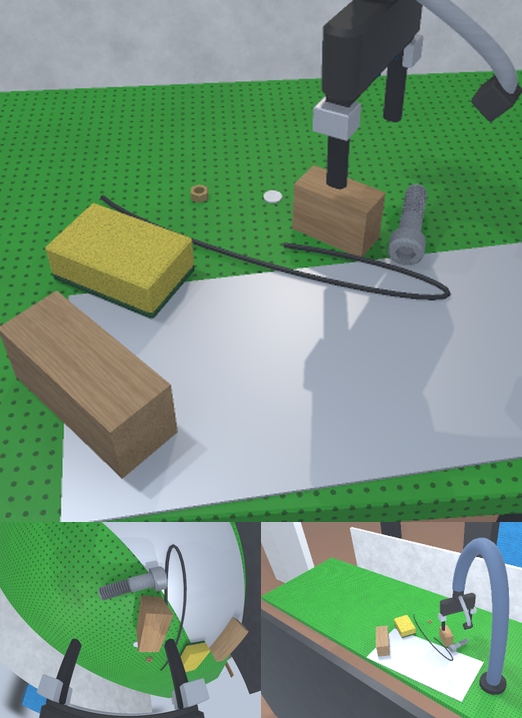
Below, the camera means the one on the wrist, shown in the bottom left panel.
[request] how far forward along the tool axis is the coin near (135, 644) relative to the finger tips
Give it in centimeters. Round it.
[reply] About 6 cm
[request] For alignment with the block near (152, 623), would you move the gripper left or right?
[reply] Right
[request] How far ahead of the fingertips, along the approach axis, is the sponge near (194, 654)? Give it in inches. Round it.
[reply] About 1 in
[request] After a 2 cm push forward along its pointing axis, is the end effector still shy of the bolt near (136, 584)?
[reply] Yes
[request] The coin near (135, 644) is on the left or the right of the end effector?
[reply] Right
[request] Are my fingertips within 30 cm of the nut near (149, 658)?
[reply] Yes
